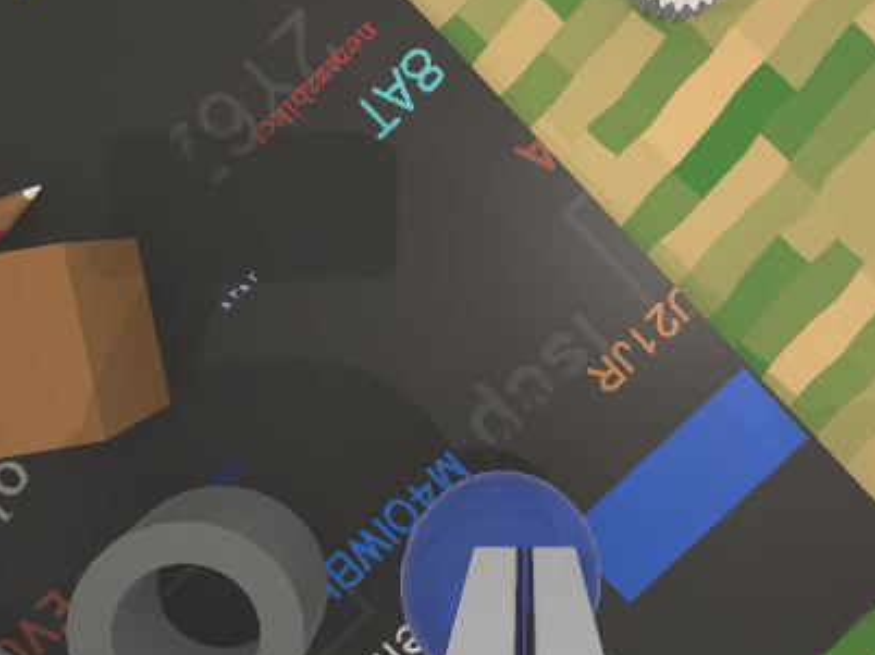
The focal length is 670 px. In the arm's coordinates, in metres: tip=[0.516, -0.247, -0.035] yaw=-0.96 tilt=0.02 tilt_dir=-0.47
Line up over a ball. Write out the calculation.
Ball: pixel (484, 523)
Spot straight below the gripper: (523, 571)
Gap right in the image ~ -0.008 m
Gap up in the image ~ 0.007 m
Image right, in the arm's axes = (cos(yaw), sin(yaw)) = (cos(-0.96), sin(-0.96)) = (0.574, -0.819)
Image up, in the arm's axes = (-sin(yaw), cos(yaw)) = (0.819, 0.574)
Move = gap right * image right + gap up * image up = -0.008 * (0.574, -0.819) + 0.007 * (0.819, 0.574) = (0.001, 0.011) m
Goal = tip + move = (0.516, -0.247) + (0.001, 0.011) = (0.517, -0.236) m
Length of the move = sqrt(0.001**2 + 0.011**2) = 0.011 m
Lined up before the move (within 0.02 m)? 0.011 < 0.02, so yes
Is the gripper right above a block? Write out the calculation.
Block: pixel (40, 347)
Spot straight below the gripper: (523, 571)
Gap right in the image ~ -0.095 m
Gap up in the image ~ 0.040 m
Image right, in the arm's axes = (cos(yaw), sin(yaw)) = (cos(-0.96), sin(-0.96)) = (0.574, -0.819)
Image up, in the arm's axes = (-sin(yaw), cos(yaw)) = (0.819, 0.574)
Move = gap right * image right + gap up * image up = -0.095 * (0.574, -0.819) + 0.040 * (0.819, 0.574) = (-0.022, 0.101) m
Goal = tip + move = (0.516, -0.247) + (-0.022, 0.101) = (0.494, -0.146) m
Length of the move = sqrt((-0.022)**2 + 0.101**2) = 0.103 m
Lined up (within 0.02 m)? 0.103 >= 0.02, so no
